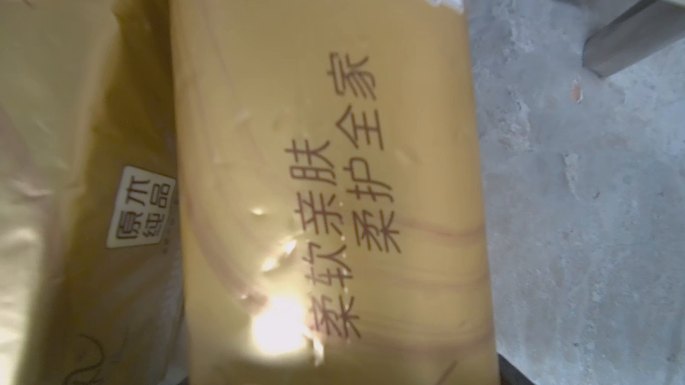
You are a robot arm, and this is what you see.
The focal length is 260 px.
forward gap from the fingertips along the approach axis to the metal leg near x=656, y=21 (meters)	0.08
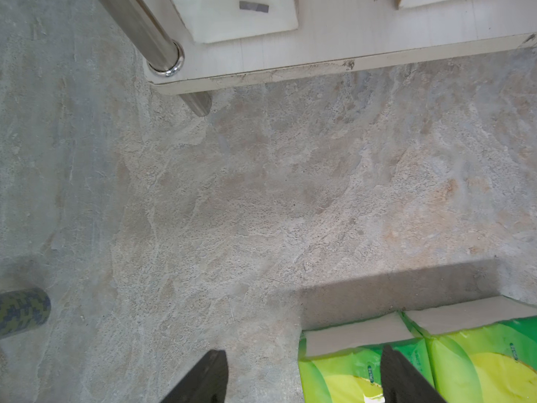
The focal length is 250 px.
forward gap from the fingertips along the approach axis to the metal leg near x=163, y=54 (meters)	0.15
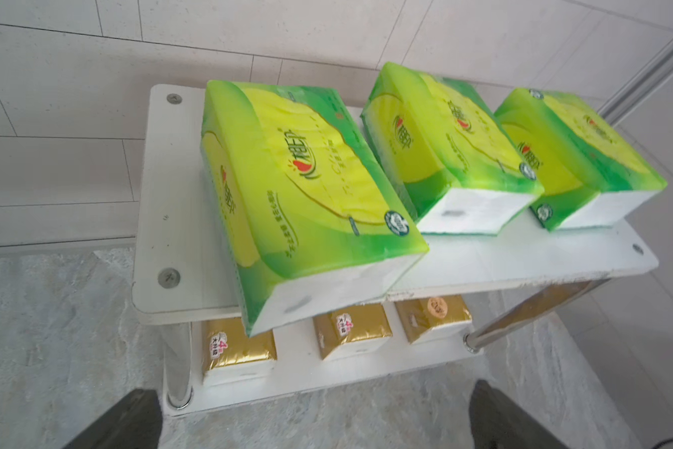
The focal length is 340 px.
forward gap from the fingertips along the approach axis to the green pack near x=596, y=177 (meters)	0.21
